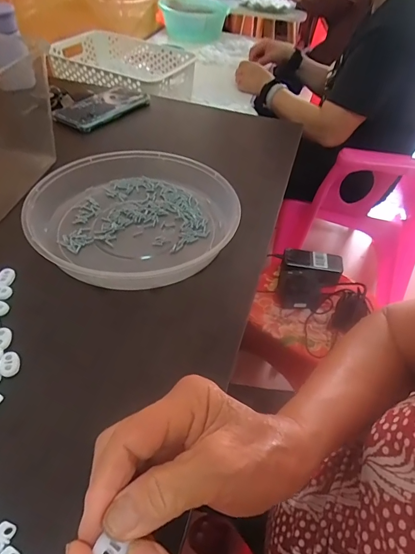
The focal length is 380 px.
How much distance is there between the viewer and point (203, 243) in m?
0.454

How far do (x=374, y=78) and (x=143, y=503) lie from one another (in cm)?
116.1

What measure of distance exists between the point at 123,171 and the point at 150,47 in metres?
0.615

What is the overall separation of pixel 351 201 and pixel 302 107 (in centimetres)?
27.6

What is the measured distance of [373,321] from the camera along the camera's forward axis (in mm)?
331

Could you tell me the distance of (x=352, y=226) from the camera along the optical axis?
1.102 m

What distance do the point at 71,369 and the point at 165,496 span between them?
0.616 feet

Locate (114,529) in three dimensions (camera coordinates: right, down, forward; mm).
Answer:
(-42, 116, 174)

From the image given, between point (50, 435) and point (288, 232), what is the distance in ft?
3.267

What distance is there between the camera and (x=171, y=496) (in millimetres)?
175

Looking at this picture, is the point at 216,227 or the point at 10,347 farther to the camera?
the point at 216,227

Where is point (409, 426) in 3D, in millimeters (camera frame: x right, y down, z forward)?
(126, 94, 229)

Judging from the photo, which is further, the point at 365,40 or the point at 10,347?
the point at 365,40

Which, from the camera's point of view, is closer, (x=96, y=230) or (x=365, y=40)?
(x=96, y=230)

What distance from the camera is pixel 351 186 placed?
959 millimetres

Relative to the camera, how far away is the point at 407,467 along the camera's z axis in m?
0.219

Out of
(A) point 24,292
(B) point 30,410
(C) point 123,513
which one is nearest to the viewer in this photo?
(C) point 123,513

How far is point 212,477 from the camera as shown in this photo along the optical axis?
17.3cm

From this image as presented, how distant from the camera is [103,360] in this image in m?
0.338

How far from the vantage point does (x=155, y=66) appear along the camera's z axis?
1.026 m

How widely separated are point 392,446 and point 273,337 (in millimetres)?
513

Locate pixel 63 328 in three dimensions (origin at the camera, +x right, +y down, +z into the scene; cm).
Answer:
(-13.3, 4.8, 35.9)

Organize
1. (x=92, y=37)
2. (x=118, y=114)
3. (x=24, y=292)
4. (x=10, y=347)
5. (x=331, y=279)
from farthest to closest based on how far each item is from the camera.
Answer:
(x=92, y=37) > (x=331, y=279) > (x=118, y=114) > (x=24, y=292) > (x=10, y=347)
